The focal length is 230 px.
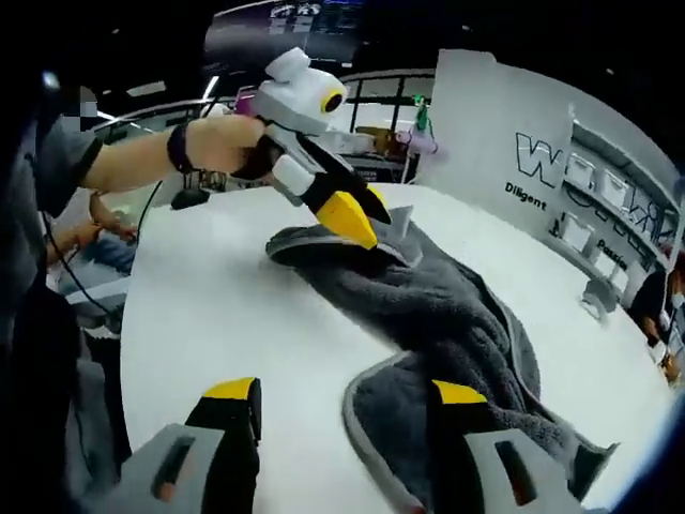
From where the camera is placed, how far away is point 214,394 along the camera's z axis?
0.260ft

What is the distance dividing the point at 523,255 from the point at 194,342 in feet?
2.31

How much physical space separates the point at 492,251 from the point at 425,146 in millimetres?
2060

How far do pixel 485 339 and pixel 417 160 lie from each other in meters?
2.83

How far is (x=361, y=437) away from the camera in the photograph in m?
0.11

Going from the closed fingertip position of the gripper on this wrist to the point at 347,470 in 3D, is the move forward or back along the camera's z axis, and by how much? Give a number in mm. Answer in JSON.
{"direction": "back", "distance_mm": 31}

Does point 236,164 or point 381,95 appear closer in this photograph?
point 236,164

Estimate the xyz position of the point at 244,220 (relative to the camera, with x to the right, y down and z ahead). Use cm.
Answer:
(-18.0, -10.0, 37.2)

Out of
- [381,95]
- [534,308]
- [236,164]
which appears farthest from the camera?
[381,95]

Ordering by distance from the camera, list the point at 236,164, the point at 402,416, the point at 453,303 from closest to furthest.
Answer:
the point at 402,416 < the point at 453,303 < the point at 236,164

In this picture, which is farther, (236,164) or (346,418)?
(236,164)

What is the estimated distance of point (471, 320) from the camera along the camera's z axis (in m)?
0.14

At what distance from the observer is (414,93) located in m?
2.56

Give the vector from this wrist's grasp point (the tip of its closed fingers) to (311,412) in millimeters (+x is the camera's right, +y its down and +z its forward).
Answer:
(-33, 35, 1)

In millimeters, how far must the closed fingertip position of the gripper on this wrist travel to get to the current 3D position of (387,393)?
34

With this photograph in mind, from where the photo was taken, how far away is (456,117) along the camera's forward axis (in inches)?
74.17

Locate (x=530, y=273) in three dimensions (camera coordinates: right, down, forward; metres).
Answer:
(0.416, -0.005, 0.381)

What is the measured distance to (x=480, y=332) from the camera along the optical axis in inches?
5.43

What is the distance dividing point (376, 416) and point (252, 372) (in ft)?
0.30

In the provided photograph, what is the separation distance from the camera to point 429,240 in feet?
1.22

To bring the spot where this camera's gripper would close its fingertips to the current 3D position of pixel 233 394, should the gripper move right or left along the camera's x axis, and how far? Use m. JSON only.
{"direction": "left", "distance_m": 0.061}

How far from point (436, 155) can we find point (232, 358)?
2.82 meters

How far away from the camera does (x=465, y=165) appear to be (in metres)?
2.10

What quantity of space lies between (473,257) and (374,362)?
32.4 centimetres

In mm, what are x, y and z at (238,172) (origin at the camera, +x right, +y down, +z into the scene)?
(-109, -106, 197)

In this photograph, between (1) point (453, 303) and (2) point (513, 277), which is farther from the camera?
(2) point (513, 277)

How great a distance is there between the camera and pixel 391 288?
0.626 ft
